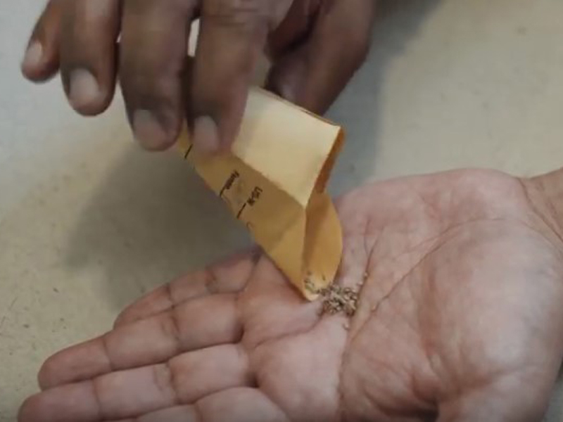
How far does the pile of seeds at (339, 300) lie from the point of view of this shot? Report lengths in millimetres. 538 mm.
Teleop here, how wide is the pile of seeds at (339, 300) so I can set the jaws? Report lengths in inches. 0.5 in.
